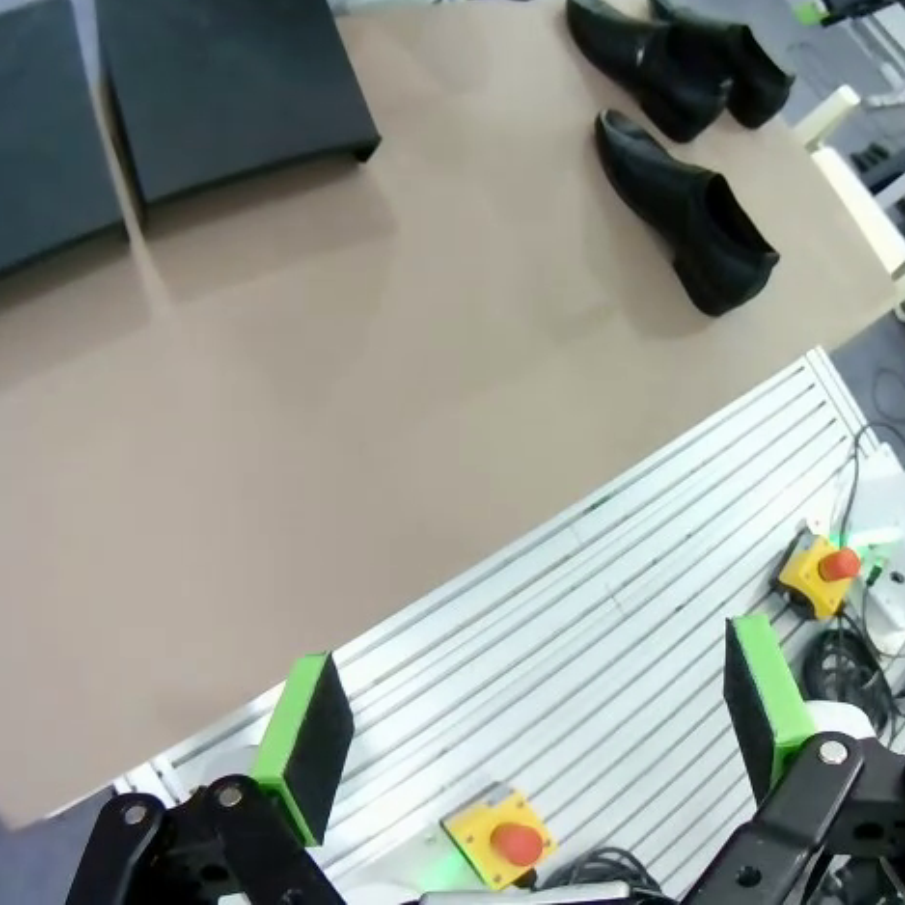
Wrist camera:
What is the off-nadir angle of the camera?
~24 deg
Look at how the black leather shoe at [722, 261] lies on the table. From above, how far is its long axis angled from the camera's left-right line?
~56 deg
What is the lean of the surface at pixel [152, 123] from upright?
~76 deg
